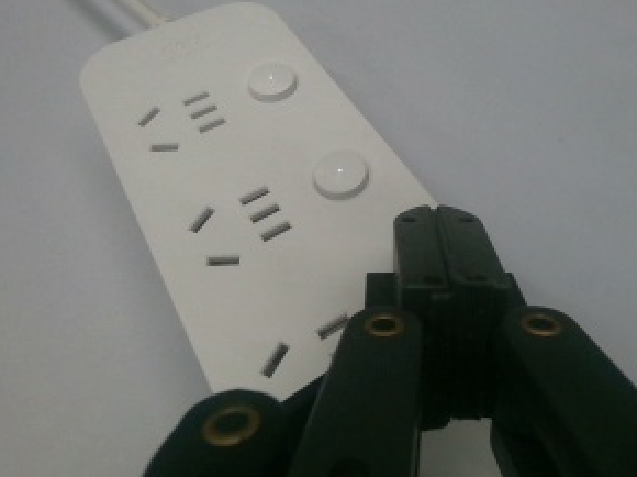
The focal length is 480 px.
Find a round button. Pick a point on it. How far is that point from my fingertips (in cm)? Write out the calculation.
Where the fingertips would meet: pixel (419, 245), depth ≈ 11.2 cm
Round button: pixel (341, 170), depth ≈ 12.6 cm
Forward = object depth − fingertip depth = 12.6 − 11.2 = 1.4 cm
Right of the fingertips ≈ -1.9 cm
Down from the fingertips ≈ -1.9 cm
Distance = √(forward² + right² + down²) = √(1.4² + (-1.9)² + (-1.9)²) = 3.0 cm
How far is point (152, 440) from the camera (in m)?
0.121
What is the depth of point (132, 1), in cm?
18.3
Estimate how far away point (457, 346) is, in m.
0.075
